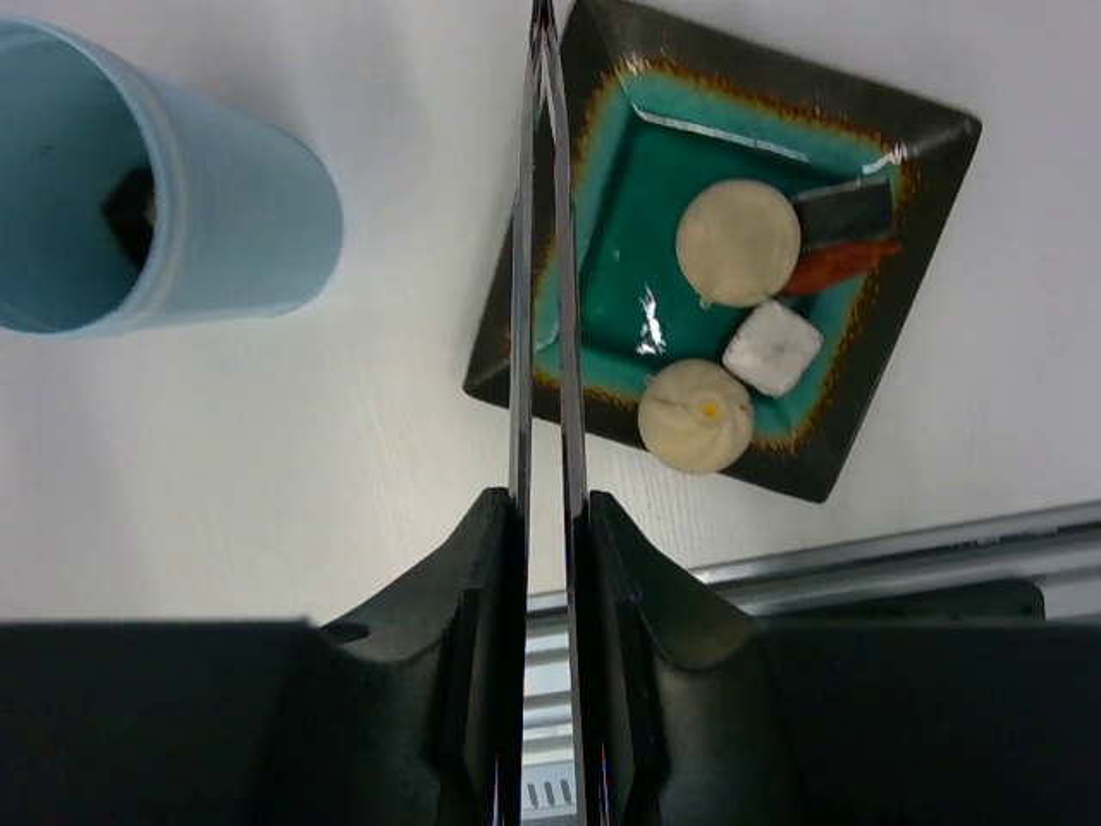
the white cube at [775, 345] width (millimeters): 39
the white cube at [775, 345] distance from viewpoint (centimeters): 33.6
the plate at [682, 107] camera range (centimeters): 33.4
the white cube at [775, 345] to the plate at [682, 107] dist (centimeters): 12.7
